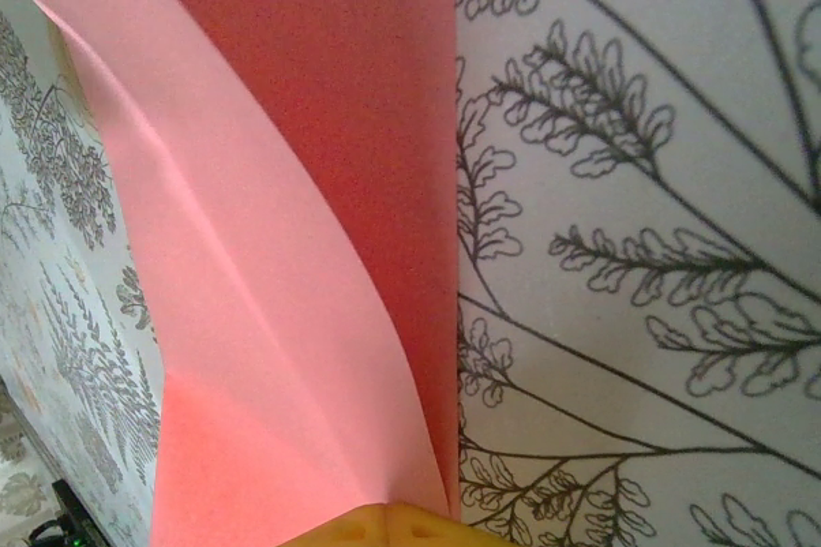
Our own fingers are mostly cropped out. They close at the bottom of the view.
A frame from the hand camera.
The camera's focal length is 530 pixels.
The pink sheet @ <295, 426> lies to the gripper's left.
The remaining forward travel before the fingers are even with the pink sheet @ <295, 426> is 2 centimetres.
